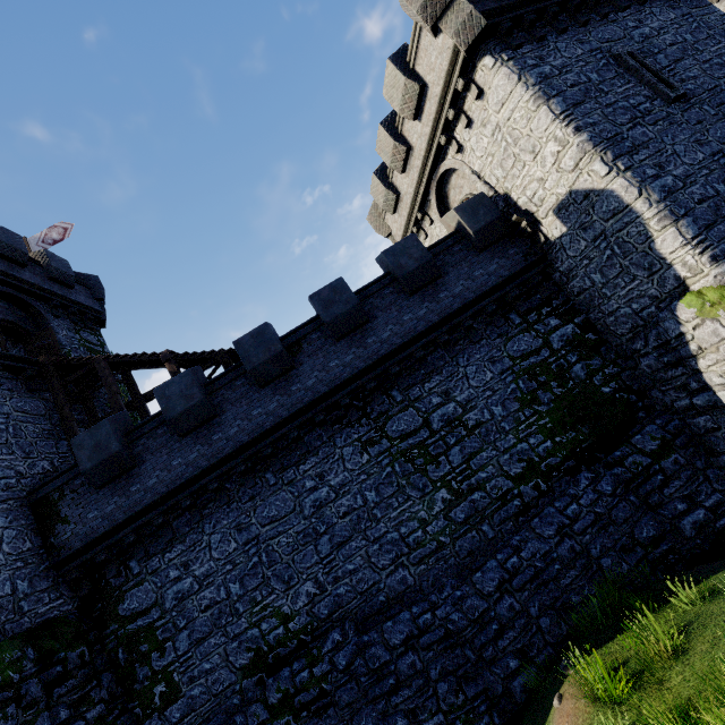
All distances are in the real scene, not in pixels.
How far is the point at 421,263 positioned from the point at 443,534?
880 cm

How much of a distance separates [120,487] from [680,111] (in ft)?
68.2

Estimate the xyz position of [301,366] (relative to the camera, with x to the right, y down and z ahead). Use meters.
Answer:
(-2.06, 0.13, 12.33)

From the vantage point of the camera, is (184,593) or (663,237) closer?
(663,237)

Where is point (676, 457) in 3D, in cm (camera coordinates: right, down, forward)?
(921, 277, 1062)

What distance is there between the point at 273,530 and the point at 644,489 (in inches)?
441

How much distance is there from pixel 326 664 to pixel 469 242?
45.6 feet

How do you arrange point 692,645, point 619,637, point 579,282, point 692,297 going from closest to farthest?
1. point 692,645
2. point 619,637
3. point 692,297
4. point 579,282

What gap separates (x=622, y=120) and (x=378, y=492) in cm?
1317

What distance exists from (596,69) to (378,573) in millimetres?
16848

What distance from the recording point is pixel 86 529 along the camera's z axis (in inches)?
450

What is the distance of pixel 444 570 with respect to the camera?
10906 mm

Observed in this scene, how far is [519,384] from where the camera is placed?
12180mm

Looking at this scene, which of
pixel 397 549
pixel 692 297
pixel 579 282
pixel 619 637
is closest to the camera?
pixel 619 637

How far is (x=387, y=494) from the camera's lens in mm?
11562

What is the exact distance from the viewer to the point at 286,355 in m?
12.0

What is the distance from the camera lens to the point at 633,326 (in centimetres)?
1134

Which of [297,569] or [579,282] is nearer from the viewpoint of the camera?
[297,569]

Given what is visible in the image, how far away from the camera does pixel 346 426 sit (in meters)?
12.2

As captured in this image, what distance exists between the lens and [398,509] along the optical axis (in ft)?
37.5

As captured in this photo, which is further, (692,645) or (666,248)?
(666,248)

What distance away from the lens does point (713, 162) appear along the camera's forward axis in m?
10.1

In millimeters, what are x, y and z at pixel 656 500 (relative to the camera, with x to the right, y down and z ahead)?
(8483, 3972, 10461)
